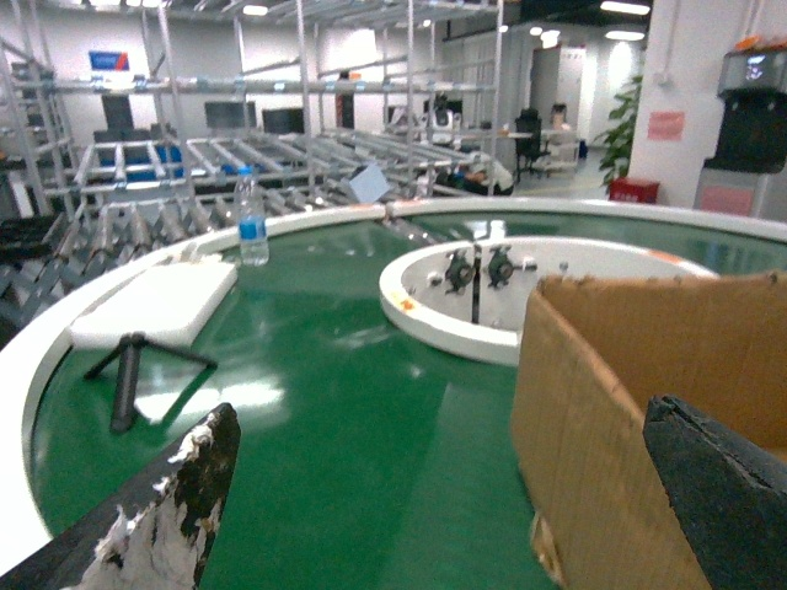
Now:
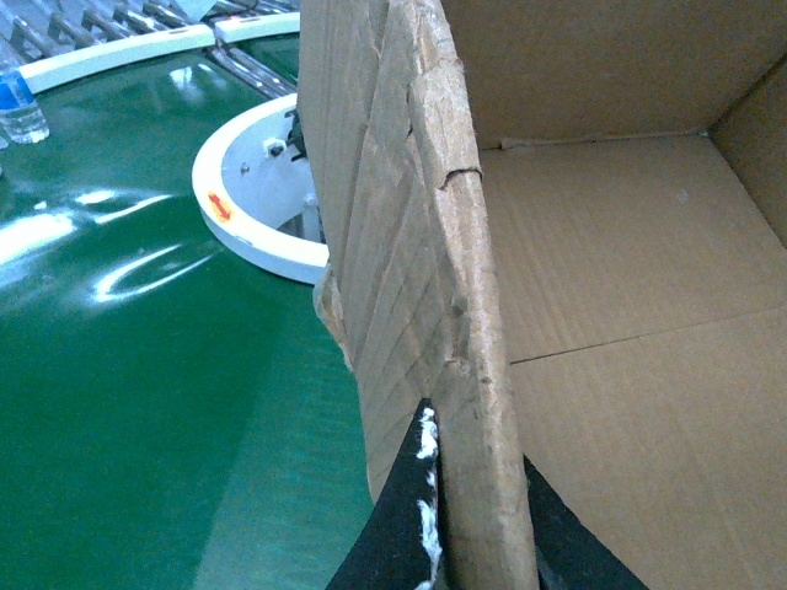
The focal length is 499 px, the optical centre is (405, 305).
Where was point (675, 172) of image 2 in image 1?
out of view
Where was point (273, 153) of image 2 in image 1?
[434, 282]
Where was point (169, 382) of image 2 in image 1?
[363, 410]
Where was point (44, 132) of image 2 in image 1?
[265, 259]
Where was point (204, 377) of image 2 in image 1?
[392, 410]
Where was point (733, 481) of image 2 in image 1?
out of view
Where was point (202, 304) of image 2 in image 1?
[386, 365]
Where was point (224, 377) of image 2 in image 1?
[408, 411]
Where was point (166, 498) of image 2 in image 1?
[366, 483]
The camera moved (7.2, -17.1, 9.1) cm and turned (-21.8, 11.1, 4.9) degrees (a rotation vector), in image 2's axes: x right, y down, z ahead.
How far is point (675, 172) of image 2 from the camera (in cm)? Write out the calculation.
Match in image 1: out of view, so can't triangulate
Depth ≈ 36.0 cm
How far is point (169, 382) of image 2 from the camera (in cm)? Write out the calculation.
Match in image 1: (363, 410)
Lens distortion: small
Without the rotation = (363, 410) rotated by (21.8, -11.1, -4.9) degrees = (264, 225)
Disparity in y = 225 − 382 = -157 px
Pixels from centre = 225 − 305 = -80 px
Depth = (focal length × move down − pixels from centre × move ahead) ÷ disparity = (499 × (-17.1) − (-80) × 9.1) ÷ (-157) = (-8532.9 − (-728)) ÷ (-157) = -7804.9 ÷ (-157) = 49.7 cm
